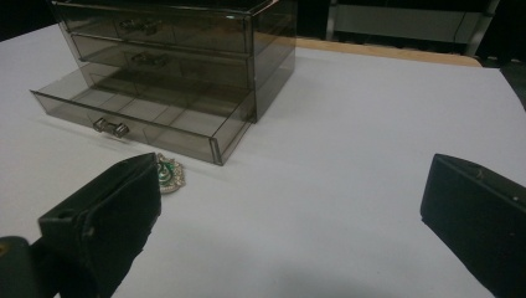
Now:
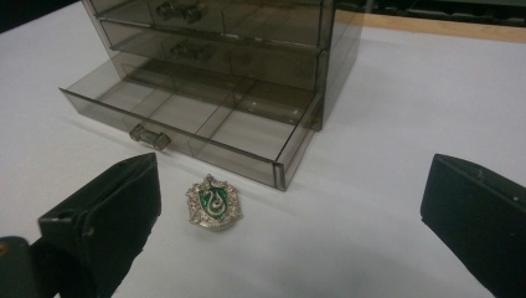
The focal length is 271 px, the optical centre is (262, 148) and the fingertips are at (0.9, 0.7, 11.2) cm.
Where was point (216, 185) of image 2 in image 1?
[165, 161]
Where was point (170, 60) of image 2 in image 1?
[132, 67]
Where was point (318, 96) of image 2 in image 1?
[251, 93]
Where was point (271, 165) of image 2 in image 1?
[207, 140]
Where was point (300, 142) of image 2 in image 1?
[238, 131]
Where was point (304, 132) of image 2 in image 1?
[242, 123]
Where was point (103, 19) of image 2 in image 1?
[74, 33]
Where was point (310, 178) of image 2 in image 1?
[245, 156]
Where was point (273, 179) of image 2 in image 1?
[212, 155]
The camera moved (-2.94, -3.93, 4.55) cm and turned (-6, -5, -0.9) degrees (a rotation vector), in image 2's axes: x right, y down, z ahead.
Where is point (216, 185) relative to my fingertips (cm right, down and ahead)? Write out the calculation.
Same point in image 1: (165, 161)
Lens distortion: small
Without the rotation = (165, 161) rotated by (6, 5, 0.9) degrees = (191, 131)
Disparity in y = 131 - 185 = -54 px
Pixels from centre = 131 - 148 = -17 px
Depth = (focal length * move down - pixels from centre * move ahead) / disparity = (271 * (-3.93) - (-17) * 4.55) / (-54) = (-1065.03 - (-77.35)) / (-54) = -987.68 / (-54) = 18.3 cm
Right of the camera = (x - centre x) * depth / focal length = (216 - 262) * 18.3 / 271 = -3.1 cm
Down from the camera = (y - centre y) * depth / focal length = (185 - 148) * 18.3 / 271 = 2.5 cm
From the fingertips = (right, down, depth) - fingertips = (-3.1, 2.5, 18.3) - (0.9, 0.7, 11.2) = (-4.0, 1.8, 7.1) cm
Between the fingers? no
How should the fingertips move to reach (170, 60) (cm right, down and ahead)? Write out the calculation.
Same point in image 1: (132, 67)
Lens distortion: small
Without the rotation = (132, 67) rotated by (6, 5, 0.9) degrees = (157, 37)
Disparity in y = 37 - 60 = -23 px
Pixels from centre = 37 - 148 = -111 px
Depth = (focal length * move down - pixels from centre * move ahead) / disparity = (271 * (-3.93) - (-111) * 4.55) / (-23) = (-1065.03 - (-505.05)) / (-23) = -559.98 / (-23) = 24.3 cm
Right of the camera = (x - centre x) * depth / focal length = (170 - 262) * 24.3 / 271 = -8.2 cm
Down from the camera = (y - centre y) * depth / focal length = (60 - 148) * 24.3 / 271 = -7.9 cm
From the fingertips = (right, down, depth) - fingertips = (-8.2, -7.9, 24.3) - (0.9, 0.7, 11.2) = (-9.1, -8.6, 13.1) cm
Between the fingers? no
